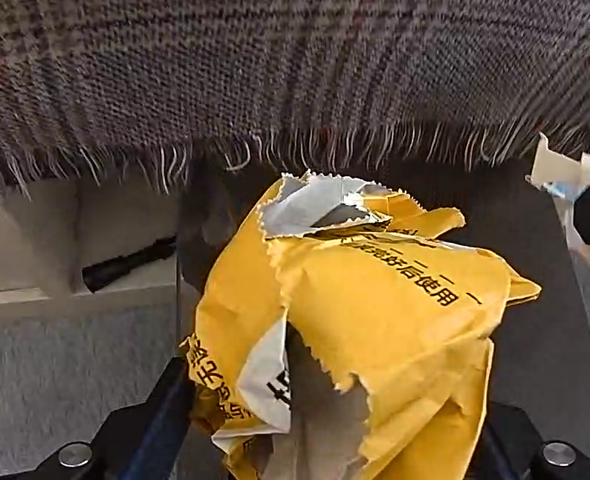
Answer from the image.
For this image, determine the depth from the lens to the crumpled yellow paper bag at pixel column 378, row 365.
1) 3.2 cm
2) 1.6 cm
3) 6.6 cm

3

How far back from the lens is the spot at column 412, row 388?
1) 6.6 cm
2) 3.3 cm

1

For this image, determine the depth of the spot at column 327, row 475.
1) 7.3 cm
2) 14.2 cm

1

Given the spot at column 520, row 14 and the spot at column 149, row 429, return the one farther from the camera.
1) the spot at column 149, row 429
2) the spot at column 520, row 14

2

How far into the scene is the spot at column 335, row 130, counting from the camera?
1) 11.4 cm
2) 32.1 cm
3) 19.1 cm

3

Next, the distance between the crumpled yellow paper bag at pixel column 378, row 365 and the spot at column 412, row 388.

0.7 cm

